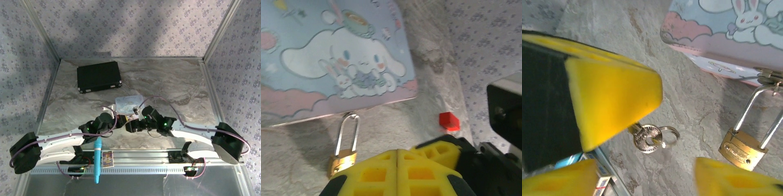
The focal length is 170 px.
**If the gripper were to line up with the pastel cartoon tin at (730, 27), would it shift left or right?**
right

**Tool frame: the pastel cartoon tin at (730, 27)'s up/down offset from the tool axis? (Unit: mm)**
69 up

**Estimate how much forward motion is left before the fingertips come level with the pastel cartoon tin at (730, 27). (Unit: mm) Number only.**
42

